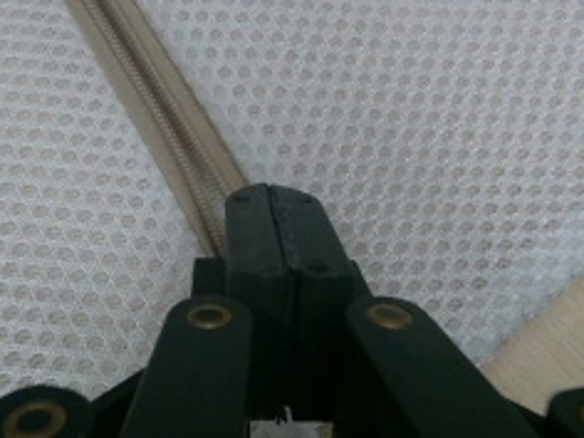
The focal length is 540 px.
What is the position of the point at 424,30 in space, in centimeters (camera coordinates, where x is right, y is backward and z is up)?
(3.0, -12.6, 4.3)

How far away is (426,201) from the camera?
0.118 meters

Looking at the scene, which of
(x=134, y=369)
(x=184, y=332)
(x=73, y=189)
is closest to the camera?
(x=184, y=332)

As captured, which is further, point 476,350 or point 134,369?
point 476,350

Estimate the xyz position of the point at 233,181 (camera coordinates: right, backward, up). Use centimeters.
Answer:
(-1.1, -9.9, 0.7)

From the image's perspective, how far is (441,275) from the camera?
11.2cm

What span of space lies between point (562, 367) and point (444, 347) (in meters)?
0.064

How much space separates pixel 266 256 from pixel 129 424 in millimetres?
33

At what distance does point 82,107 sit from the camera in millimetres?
114

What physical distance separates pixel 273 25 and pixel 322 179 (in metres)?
0.038

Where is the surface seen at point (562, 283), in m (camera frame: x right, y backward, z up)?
(0.055, -0.119, -0.013)

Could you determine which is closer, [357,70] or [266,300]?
[266,300]

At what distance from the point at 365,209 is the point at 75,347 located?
0.062 metres

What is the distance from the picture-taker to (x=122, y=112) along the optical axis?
4.53 inches

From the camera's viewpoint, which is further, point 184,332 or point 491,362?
point 491,362

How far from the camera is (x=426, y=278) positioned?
10.6 centimetres

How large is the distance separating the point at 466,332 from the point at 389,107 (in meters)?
0.049

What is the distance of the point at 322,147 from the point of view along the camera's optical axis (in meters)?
0.118

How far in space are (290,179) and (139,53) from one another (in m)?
0.047

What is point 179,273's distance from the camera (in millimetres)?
93

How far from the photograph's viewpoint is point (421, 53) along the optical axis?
125 mm

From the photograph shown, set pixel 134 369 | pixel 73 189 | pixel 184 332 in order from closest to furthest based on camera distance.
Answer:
pixel 184 332 → pixel 134 369 → pixel 73 189

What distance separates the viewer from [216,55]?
0.118m
